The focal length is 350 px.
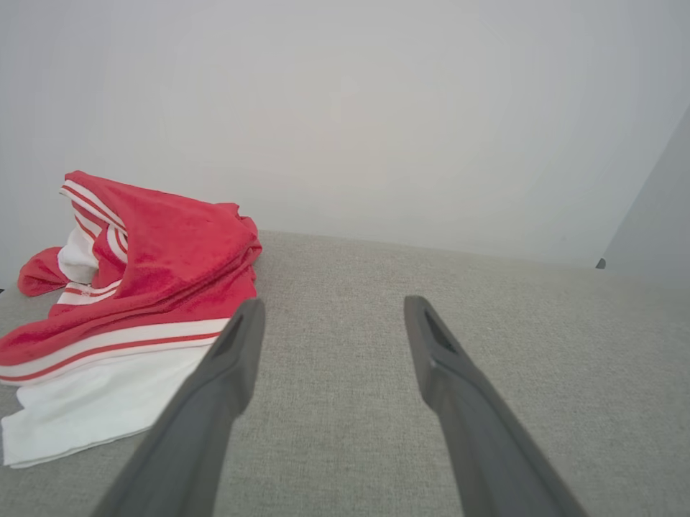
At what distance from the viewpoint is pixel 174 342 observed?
0.251 metres

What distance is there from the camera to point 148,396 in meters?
0.228

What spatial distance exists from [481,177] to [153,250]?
1.812 ft

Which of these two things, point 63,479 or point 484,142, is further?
point 484,142

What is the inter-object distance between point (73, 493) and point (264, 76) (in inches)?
21.87

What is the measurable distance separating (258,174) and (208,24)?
0.239m

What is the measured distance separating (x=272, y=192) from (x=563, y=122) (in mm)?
510

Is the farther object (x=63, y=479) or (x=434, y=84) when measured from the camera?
(x=434, y=84)

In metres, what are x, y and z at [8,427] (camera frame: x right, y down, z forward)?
(-0.204, 0.103, 0.205)

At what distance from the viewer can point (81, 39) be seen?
1.733 feet

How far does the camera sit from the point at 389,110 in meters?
0.574

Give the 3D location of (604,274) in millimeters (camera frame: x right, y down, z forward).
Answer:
(315, 20, 433)

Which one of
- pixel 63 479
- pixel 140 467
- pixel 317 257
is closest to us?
pixel 140 467

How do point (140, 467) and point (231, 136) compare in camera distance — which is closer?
point (140, 467)

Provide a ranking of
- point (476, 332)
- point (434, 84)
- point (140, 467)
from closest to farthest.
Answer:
point (140, 467) < point (476, 332) < point (434, 84)

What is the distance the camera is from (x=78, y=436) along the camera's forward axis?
8.07 inches

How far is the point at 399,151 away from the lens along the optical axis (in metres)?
0.609

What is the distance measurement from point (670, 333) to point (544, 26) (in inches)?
17.77

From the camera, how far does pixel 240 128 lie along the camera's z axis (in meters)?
0.592

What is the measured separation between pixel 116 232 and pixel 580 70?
66.7 cm

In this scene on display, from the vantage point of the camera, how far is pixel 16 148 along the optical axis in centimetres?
61.8

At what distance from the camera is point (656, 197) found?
2.201ft

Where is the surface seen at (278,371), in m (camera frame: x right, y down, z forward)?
(-0.049, 0.082, 0.258)
